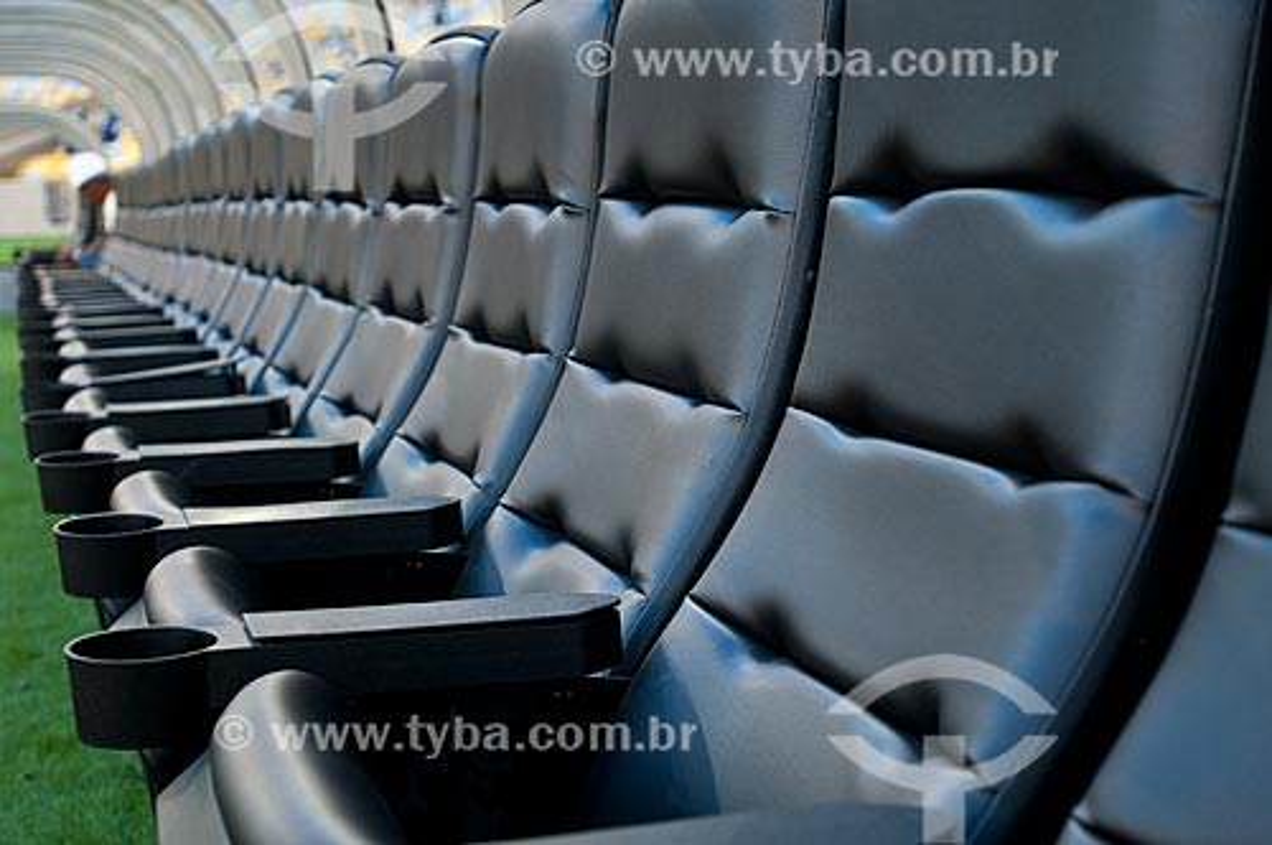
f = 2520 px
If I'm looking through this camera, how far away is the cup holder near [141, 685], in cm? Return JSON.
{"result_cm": 176.1}
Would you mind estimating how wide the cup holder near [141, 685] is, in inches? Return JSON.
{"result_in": 3.7}
